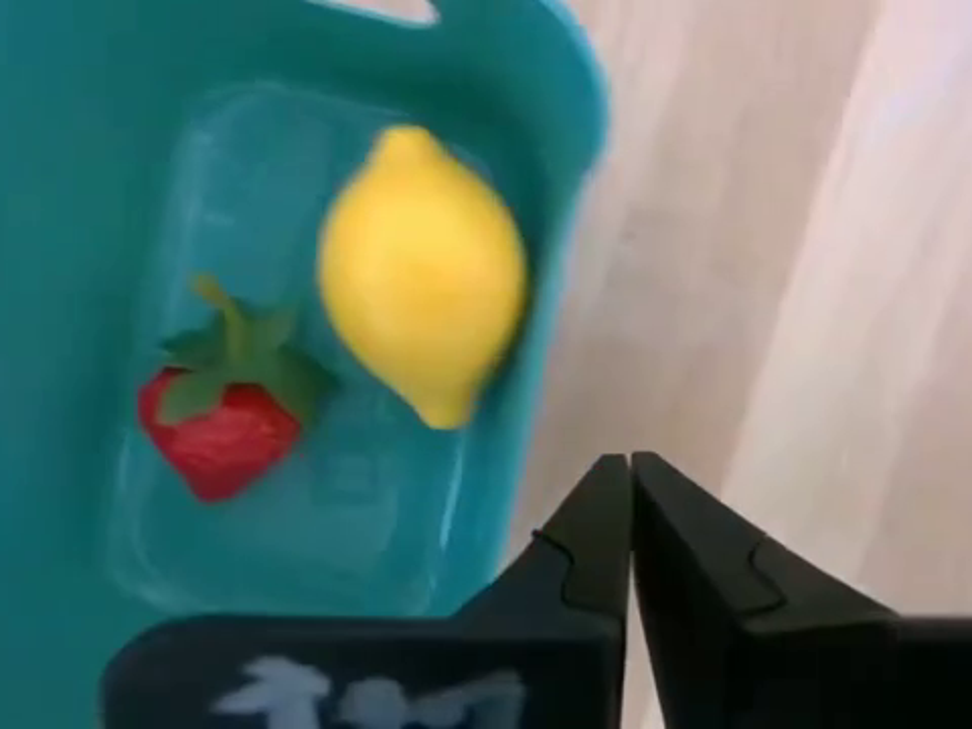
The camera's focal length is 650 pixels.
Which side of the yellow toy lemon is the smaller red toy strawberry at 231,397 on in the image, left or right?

Left

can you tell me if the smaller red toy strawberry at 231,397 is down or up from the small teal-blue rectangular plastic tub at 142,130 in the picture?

Down

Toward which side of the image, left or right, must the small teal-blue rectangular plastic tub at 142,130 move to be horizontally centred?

Right

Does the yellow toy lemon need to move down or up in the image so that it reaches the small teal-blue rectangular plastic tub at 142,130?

Up

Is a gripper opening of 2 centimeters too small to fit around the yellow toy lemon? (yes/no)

Yes

